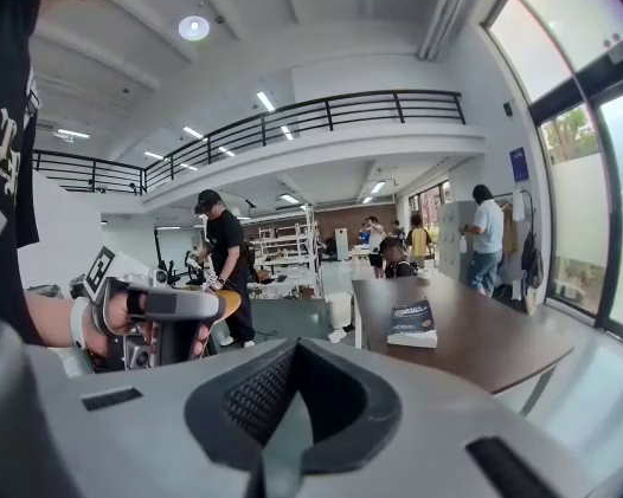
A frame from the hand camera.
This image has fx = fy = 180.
Let me check the distance from the surface at column 344, row 209 to the surface at column 214, row 131. Approx. 16.1 ft
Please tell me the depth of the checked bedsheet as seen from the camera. Not in the image
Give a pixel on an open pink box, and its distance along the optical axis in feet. Not in view
In this image, is the surface at column 312, row 330 over 4 ft away from the camera? Answer yes or no. Yes
Report the depth value at the book. Approx. 2.2 ft
